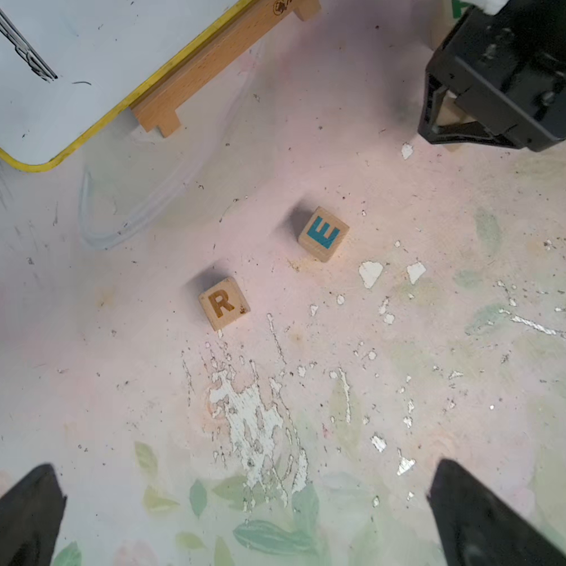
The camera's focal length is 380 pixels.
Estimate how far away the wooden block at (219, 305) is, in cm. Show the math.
True span ≈ 3.2 cm
Opposite edges: (205, 314), (241, 293)
Span in the image = √((241 - 205)² + (314 - 293)²) = 42 px
Distance from the camera = focal length · true span / span in the image = 380 · 3.2 / 42 = 29.0 cm
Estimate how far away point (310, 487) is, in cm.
30.2
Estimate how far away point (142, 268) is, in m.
0.337
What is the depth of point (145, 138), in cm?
34.7
